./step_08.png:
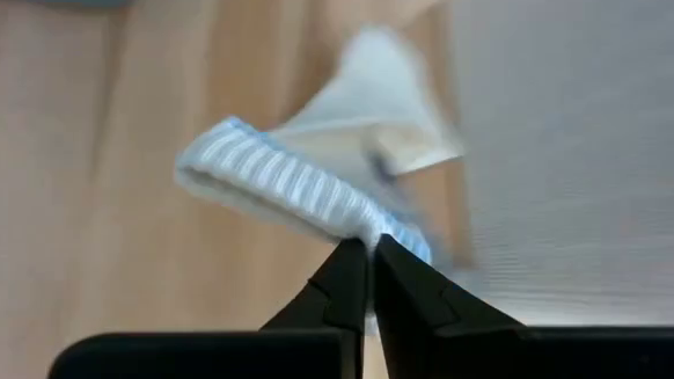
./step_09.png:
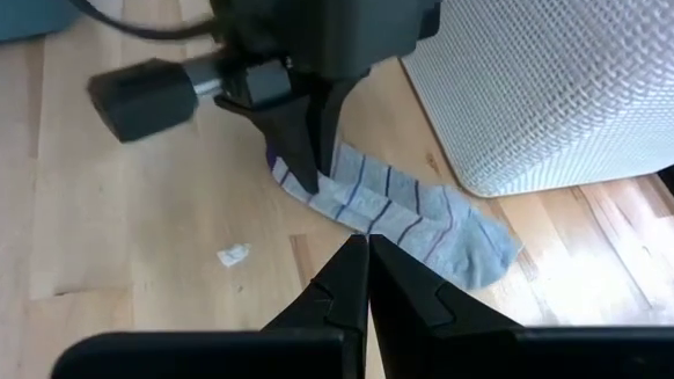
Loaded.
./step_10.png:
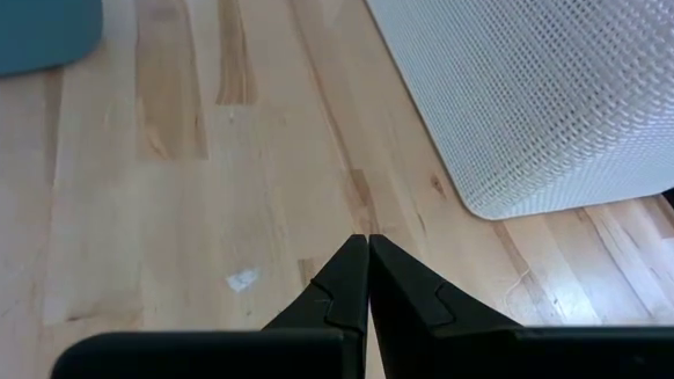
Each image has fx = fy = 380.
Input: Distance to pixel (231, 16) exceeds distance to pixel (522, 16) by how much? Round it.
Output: 11 centimetres
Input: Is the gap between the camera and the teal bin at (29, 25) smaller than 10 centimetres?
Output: no
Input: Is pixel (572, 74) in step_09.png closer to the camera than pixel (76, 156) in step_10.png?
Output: yes
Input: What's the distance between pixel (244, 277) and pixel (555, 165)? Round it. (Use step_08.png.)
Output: 22 centimetres
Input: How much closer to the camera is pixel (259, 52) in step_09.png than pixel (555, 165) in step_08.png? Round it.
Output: 11 centimetres
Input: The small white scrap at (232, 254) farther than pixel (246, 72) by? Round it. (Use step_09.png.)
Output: 6 centimetres
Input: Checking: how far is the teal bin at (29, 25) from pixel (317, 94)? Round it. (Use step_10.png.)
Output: 19 centimetres
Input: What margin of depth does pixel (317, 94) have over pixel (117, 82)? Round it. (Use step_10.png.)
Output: 5 centimetres
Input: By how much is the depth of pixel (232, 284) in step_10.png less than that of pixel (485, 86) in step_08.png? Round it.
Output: 11 centimetres
